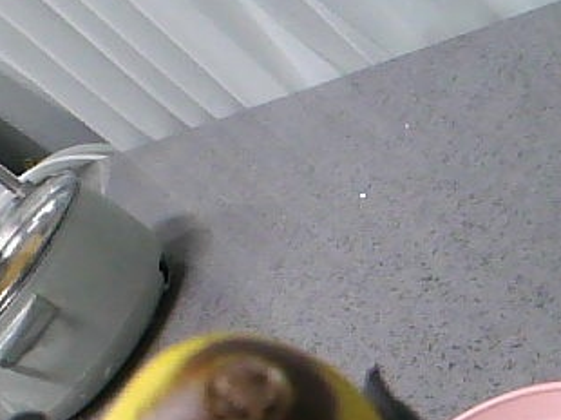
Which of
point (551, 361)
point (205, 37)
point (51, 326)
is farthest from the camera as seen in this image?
point (205, 37)

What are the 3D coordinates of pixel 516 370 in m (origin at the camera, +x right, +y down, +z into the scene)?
(0.117, 0.080, 0.457)

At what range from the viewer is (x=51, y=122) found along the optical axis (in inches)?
69.17

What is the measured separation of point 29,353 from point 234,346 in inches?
29.39

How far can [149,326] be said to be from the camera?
84.2cm

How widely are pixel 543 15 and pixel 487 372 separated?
0.318 m

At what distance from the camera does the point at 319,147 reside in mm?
828

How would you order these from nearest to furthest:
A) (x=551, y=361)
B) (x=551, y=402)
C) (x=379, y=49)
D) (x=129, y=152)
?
(x=551, y=402) → (x=551, y=361) → (x=379, y=49) → (x=129, y=152)

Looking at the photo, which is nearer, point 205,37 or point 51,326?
point 51,326

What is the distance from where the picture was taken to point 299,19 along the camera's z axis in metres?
0.856

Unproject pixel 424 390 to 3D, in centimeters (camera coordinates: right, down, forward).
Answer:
(7.8, 9.9, 49.8)

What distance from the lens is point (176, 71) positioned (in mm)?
1087

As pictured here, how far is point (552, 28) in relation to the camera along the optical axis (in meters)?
0.659

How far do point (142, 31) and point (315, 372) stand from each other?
100.1 cm

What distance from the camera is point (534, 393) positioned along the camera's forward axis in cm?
39.9

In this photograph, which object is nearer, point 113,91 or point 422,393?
point 422,393

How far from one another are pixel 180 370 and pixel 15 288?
750 millimetres

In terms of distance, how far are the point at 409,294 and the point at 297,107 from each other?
0.403 metres

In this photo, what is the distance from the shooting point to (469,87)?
689mm

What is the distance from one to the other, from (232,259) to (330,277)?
168 millimetres

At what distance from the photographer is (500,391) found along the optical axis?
45.5 cm

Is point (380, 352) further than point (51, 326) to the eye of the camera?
No

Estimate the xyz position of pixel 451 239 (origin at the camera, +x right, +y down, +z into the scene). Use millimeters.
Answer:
(107, 19, 576)
